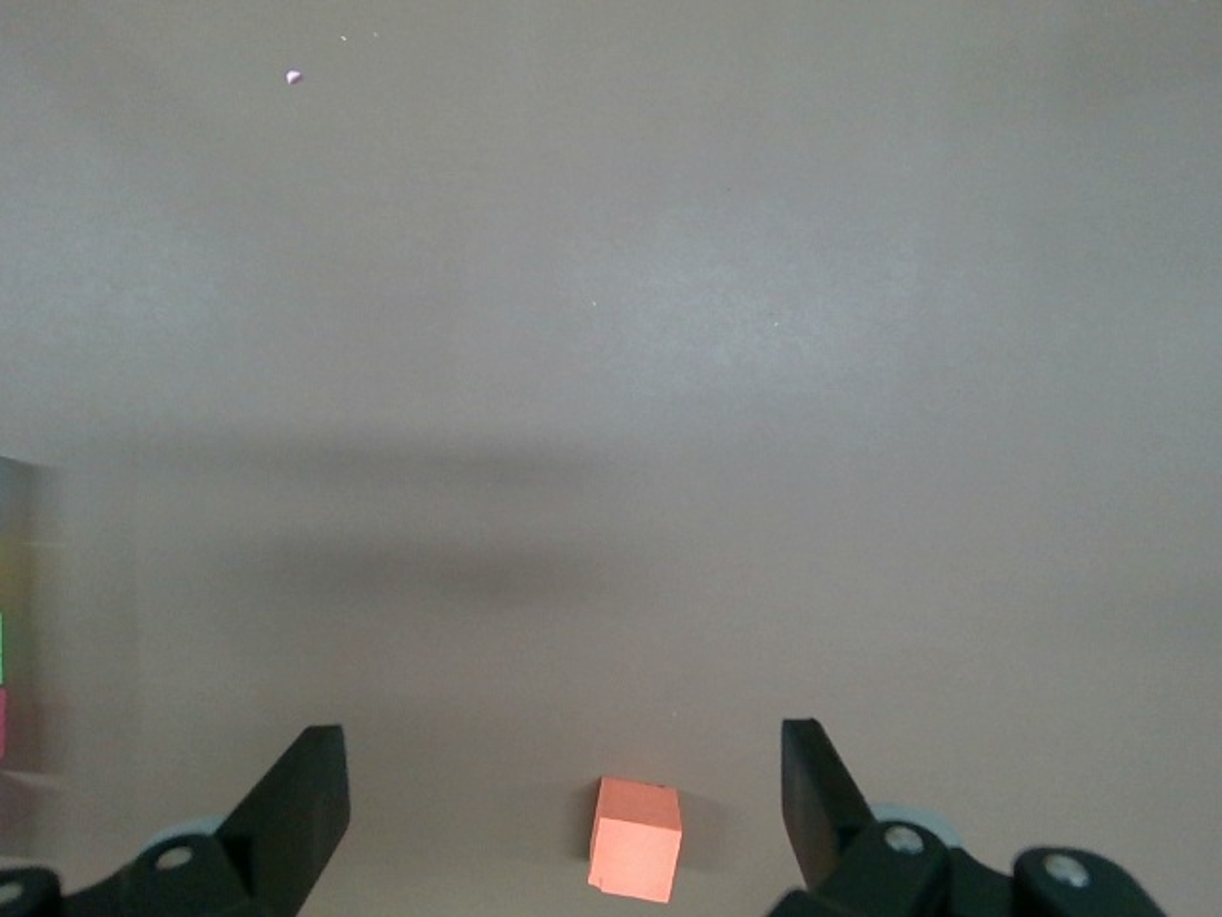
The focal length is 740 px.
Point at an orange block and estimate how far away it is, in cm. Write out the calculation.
Pixel: (638, 830)
Endpoints: (594, 833), (679, 847)
Apparent size = √((679 - 594)² + (847 - 833)²) = 86 px
Physical size ≈ 6.4 cm
Depth = focal length × physical size / apparent size = 740 × 6.4 / 86 = 55.1 cm
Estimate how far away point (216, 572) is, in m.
0.57
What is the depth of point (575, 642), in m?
0.58
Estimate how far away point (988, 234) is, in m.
0.54
